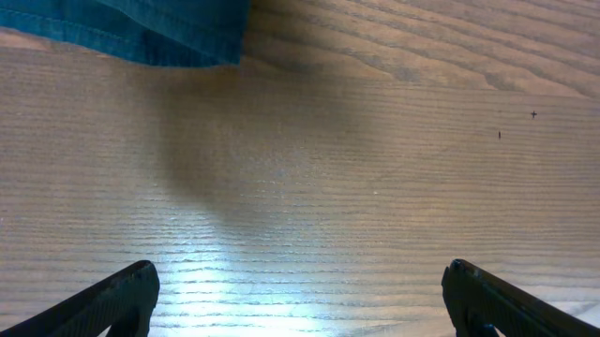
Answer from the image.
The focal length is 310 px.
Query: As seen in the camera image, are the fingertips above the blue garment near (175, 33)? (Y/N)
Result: N
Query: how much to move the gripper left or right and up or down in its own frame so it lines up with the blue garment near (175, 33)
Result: 69 millimetres to the left; 66 millimetres up
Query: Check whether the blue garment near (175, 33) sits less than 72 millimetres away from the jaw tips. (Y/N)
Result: N
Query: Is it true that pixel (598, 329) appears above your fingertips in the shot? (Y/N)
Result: N
